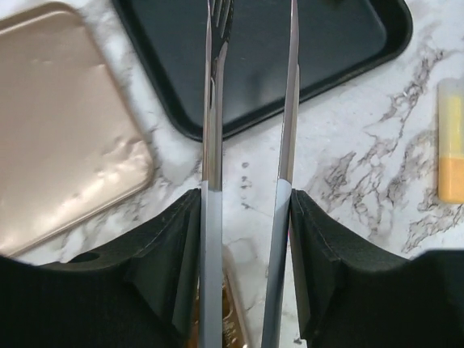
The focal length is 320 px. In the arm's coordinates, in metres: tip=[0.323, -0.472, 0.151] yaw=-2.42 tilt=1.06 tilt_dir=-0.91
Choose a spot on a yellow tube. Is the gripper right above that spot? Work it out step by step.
Yellow tube: pixel (451, 89)
Where the gripper would land: (238, 206)
Error right in the picture ≈ 0.200 m
Error up in the picture ≈ 0.108 m
Picture right, in the arm's axes = (cos(yaw), sin(yaw)) = (cos(-2.42), sin(-2.42)) = (-0.751, -0.661)
Picture up, in the arm's axes = (-sin(yaw), cos(yaw)) = (0.661, -0.751)
Move = error right × picture right + error up × picture up = 0.200 × (-0.751, -0.661) + 0.108 × (0.661, -0.751) = (-0.079, -0.213) m
New position = tip + move = (0.323, -0.472) + (-0.079, -0.213) = (0.244, -0.685) m
Length of the move = √((-0.079)² + (-0.213)²) = 0.227 m
Lined up (within 0.02 m)? 0.227 ≥ 0.02, so no
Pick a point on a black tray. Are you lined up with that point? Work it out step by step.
Black tray: pixel (351, 34)
Where the gripper would land: (238, 206)
Error right in the picture ≈ 0.108 m
Error up in the picture ≈ 0.165 m
Picture right, in the arm's axes = (cos(yaw), sin(yaw)) = (cos(-2.42), sin(-2.42)) = (-0.751, -0.661)
Picture up, in the arm's axes = (-sin(yaw), cos(yaw)) = (0.661, -0.751)
Move = error right × picture right + error up × picture up = 0.108 × (-0.751, -0.661) + 0.165 × (0.661, -0.751) = (0.028, -0.195) m
New position = tip + move = (0.323, -0.472) + (0.028, -0.195) = (0.351, -0.667) m
Length of the move = √(0.028² + (-0.195)²) = 0.197 m
Lined up (within 0.02 m)? 0.197 ≥ 0.02, so no
